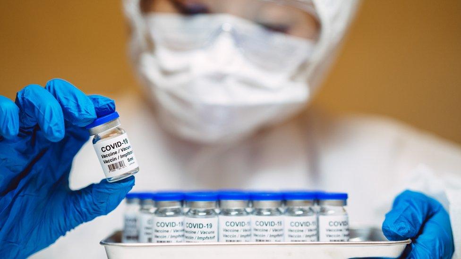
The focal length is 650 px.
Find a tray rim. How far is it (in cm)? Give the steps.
Pixel: (243, 243)
Edges: (99, 243), (411, 240)
Apparent size = √((411 - 99)² + (243 - 240)²) = 312 px
Real size ≈ 18.7 cm
Distance from the camera = focal length · real size / apparent size = 650 · 18.7 / 312 = 39.0 cm
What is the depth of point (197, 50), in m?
0.52
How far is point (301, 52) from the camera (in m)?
0.55
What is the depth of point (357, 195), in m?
0.58
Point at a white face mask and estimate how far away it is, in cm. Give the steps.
Pixel: (222, 74)
Edges: (138, 64), (308, 87)
Apparent size = √((308 - 138)² + (87 - 64)²) = 172 px
Real size ≈ 14.1 cm
Distance from the camera = focal length · real size / apparent size = 650 · 14.1 / 172 = 53.3 cm
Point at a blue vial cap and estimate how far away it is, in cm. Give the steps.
Pixel: (201, 196)
Edges: (184, 196), (217, 196)
Apparent size = 217 - 184 = 33 px
Real size ≈ 2.1 cm
Distance from the camera = focal length · real size / apparent size = 650 · 2.1 / 33 = 41.4 cm
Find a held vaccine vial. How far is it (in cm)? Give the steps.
Pixel: (113, 147)
Edges: (101, 116), (124, 178)
Apparent size = √((124 - 101)² + (178 - 116)²) = 66 px
Real size ≈ 4.0 cm
Distance from the camera = focal length · real size / apparent size = 650 · 4.0 / 66 = 39.4 cm
